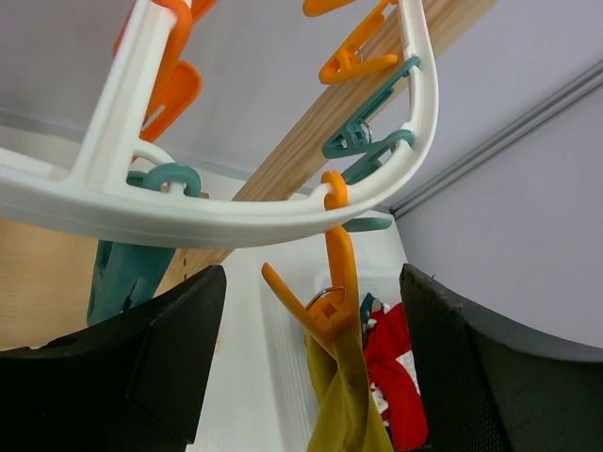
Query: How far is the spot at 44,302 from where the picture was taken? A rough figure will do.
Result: 419 millimetres
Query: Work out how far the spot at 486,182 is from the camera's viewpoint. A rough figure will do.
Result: 793 millimetres
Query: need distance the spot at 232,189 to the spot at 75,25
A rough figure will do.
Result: 326 millimetres
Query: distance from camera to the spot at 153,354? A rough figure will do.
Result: 85 millimetres
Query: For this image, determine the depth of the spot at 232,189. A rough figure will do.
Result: 672 millimetres
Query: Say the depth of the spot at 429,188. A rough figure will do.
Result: 892 millimetres
